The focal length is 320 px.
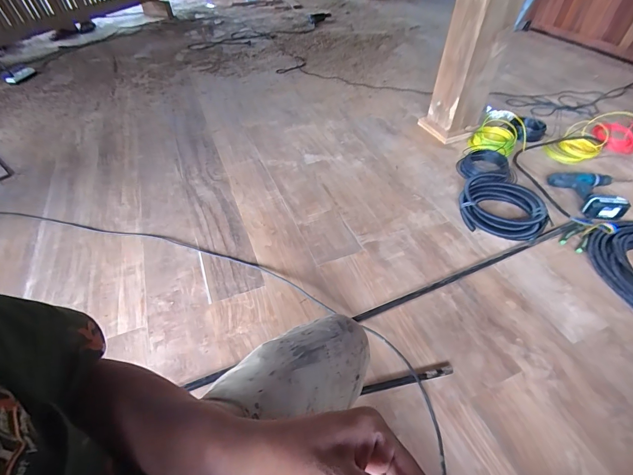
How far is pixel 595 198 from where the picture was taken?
1.063 m

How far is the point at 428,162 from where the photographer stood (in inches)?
53.43

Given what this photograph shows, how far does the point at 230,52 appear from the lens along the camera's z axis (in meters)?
2.197

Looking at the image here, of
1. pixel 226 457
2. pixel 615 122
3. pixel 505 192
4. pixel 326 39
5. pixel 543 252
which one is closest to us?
pixel 226 457

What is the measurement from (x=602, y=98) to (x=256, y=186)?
1.810 metres

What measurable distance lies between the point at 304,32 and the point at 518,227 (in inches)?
86.60

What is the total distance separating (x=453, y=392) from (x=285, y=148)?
1143 millimetres

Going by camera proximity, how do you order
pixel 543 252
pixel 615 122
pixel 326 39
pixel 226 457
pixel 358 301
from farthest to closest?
pixel 326 39, pixel 615 122, pixel 543 252, pixel 358 301, pixel 226 457

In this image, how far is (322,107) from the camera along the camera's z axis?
1617mm

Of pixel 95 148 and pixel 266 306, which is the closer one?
pixel 266 306

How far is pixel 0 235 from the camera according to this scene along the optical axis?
1.119 metres

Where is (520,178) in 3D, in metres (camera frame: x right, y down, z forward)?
(0.827, -0.239, 1.291)

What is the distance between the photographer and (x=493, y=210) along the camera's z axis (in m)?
1.133

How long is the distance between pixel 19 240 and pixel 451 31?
1.746m

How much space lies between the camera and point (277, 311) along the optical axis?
916 mm

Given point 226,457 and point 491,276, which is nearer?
point 226,457

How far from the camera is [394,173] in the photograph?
131.4 centimetres

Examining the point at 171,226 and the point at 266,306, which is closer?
the point at 266,306

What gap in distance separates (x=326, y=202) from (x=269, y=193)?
22.6 cm

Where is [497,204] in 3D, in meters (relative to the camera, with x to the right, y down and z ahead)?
(0.646, -0.116, 1.137)

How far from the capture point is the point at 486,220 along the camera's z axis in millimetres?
1080

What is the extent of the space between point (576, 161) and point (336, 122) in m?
1.036

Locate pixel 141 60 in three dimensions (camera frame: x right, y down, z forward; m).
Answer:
(-1.110, -1.124, 2.028)
